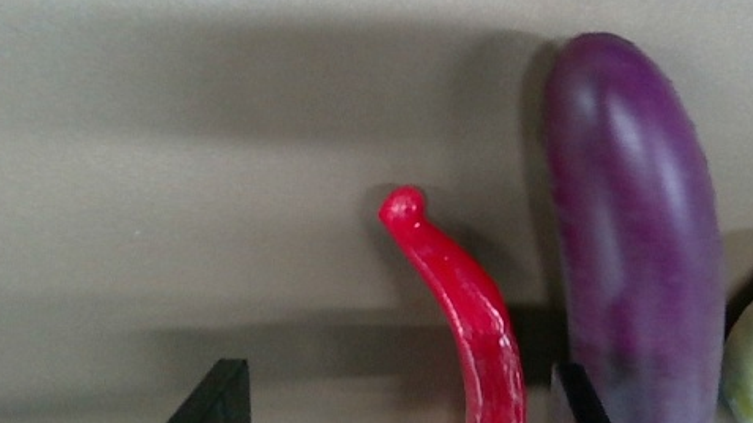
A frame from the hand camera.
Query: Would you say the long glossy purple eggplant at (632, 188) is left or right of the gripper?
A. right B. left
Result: A
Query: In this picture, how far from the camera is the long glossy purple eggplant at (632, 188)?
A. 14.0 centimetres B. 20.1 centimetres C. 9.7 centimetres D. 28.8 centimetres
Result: A
